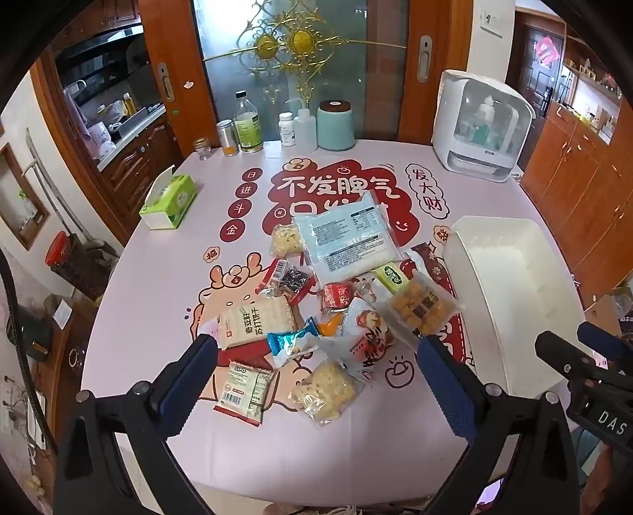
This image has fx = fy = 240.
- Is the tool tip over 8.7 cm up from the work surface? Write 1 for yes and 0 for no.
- 1
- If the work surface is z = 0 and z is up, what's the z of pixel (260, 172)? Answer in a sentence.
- Relative to the work surface, the height of pixel (260, 172) is 0.0 cm.
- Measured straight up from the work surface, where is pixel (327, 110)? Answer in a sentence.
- Pixel (327, 110) is 12.4 cm above the work surface.
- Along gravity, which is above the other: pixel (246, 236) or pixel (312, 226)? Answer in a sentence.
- The one that's higher is pixel (312, 226).
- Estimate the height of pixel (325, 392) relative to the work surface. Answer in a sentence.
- Pixel (325, 392) is 2.8 cm above the work surface.
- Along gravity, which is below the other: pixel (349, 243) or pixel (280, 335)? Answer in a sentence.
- The one that's lower is pixel (280, 335).
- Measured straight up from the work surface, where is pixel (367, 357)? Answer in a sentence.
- Pixel (367, 357) is 5.3 cm above the work surface.
